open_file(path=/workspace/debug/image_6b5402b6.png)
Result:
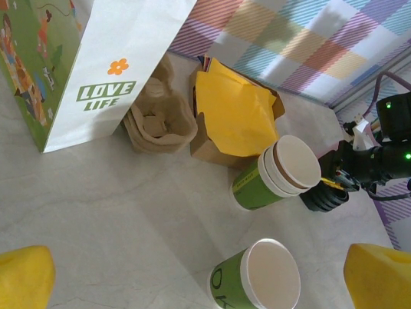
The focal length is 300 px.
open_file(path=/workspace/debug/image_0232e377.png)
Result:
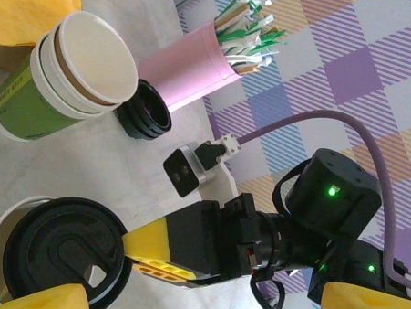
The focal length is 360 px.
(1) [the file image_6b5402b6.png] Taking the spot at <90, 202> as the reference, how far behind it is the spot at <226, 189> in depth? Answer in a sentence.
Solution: Taking the spot at <90, 202> as the reference, the spot at <226, 189> is farther away by 14.5 cm.
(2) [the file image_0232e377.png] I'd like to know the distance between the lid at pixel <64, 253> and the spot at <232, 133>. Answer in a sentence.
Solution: The vector from the lid at pixel <64, 253> to the spot at <232, 133> has a length of 62.0 cm.
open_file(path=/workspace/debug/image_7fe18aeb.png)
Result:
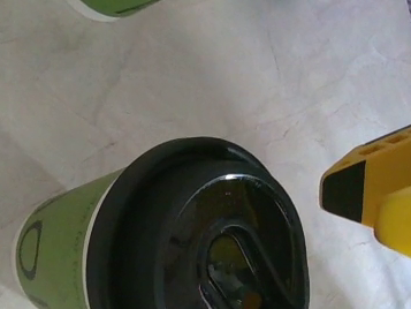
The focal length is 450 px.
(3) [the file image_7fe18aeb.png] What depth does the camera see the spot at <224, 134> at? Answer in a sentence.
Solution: The distance between the lens and the spot at <224, 134> is 34.3 cm.
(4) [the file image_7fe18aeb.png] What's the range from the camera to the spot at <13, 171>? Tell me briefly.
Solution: The depth of the spot at <13, 171> is 22.4 cm.
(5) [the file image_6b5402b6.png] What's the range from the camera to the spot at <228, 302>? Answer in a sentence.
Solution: The picture puts the spot at <228, 302> at a depth of 39.7 cm.
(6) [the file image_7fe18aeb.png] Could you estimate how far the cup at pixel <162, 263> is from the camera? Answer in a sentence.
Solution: The distance from the camera to the cup at pixel <162, 263> is 13.3 cm.
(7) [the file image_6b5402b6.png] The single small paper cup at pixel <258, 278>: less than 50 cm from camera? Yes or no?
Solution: Yes.
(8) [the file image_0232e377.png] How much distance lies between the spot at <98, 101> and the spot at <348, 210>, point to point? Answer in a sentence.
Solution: The estimated distance from the spot at <348, 210> to the spot at <98, 101> is 23.7 cm.
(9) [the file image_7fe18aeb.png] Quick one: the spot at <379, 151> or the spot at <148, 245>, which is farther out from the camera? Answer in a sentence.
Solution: Looking at the spot at <148, 245> and the spot at <379, 151>, the one further back is the spot at <379, 151>.
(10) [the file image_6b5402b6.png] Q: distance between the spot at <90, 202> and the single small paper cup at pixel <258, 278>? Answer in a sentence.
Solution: The actual distance between the spot at <90, 202> and the single small paper cup at pixel <258, 278> is close to 24.2 cm.
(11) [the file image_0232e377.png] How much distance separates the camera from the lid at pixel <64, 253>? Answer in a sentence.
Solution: The camera sees the lid at pixel <64, 253> at a depth of 25.0 cm.
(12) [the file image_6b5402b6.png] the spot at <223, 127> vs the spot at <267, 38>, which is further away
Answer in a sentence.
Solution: When the spot at <223, 127> and the spot at <267, 38> are compared by camera distance, the farther is the spot at <267, 38>.
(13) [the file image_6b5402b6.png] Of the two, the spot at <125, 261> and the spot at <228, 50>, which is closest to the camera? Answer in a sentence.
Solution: Between the spot at <125, 261> and the spot at <228, 50>, the lens is nearest to the spot at <125, 261>.
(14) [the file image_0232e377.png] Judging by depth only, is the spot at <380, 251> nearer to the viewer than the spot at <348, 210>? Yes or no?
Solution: No.
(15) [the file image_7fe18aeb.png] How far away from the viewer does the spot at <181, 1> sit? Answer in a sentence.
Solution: The spot at <181, 1> lies at roughly 33.2 cm from the camera.
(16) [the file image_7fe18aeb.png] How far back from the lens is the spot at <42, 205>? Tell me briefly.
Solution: The camera depth at the spot at <42, 205> is 22.0 cm.
